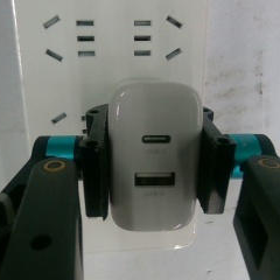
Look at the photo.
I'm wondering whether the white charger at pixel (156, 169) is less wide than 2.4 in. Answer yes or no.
Yes.

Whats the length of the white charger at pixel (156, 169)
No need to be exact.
5 cm.

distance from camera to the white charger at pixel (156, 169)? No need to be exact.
9 cm.

